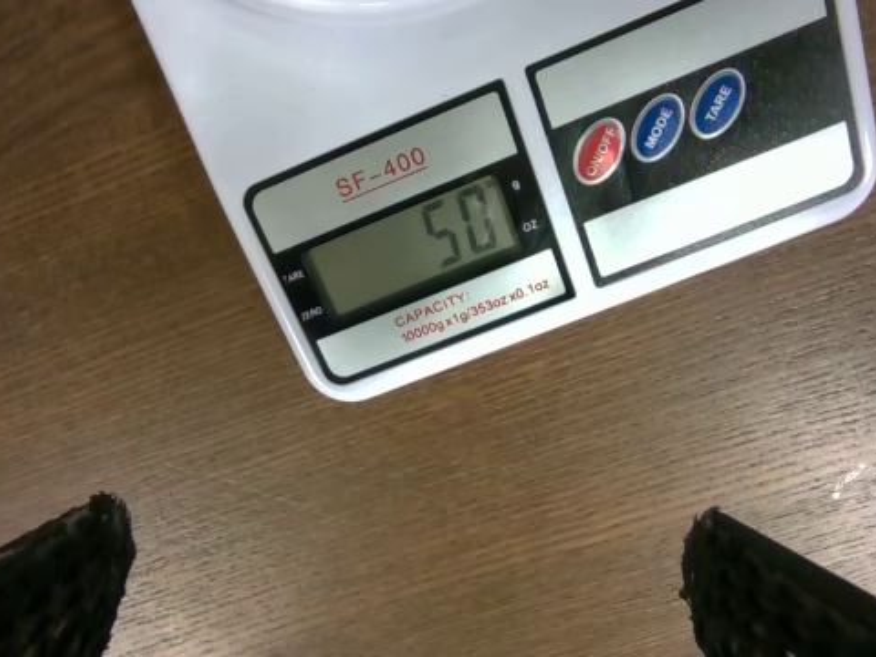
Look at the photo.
Current distance from fingertips to the scale located at <402, 92> (millimeters)? No need to be exact.

100 mm.

